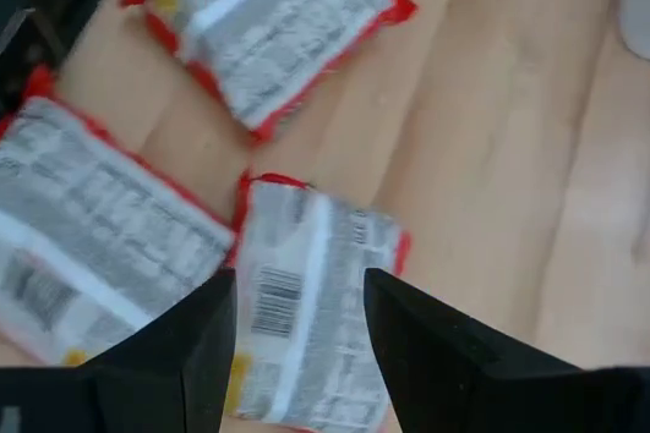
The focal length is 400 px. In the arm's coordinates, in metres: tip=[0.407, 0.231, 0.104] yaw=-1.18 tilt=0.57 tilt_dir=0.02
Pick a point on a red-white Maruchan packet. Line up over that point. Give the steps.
Red-white Maruchan packet: at (59, 245)
Where the gripper would land: (251, 282)
Offset right in the image ≈ -0.080 m
Offset up in the image ≈ 0.014 m
Image right, in the arm's axes = (cos(yaw), sin(yaw)) = (cos(-1.18), sin(-1.18)) = (0.381, -0.925)
Image up, in the arm's axes = (-sin(yaw), cos(yaw)) = (0.925, 0.381)
Move = offset right × image right + offset up × image up = -0.080 × (0.381, -0.925) + 0.014 × (0.925, 0.381) = (-0.018, 0.079) m
New position = tip + move = (0.407, 0.231) + (-0.018, 0.079) = (0.389, 0.310) m
Distance to move = √((-0.018)² + 0.079²) = 0.081 m
Lined up to begin with (within 0.02 m)? 0.081 ≥ 0.02, so no
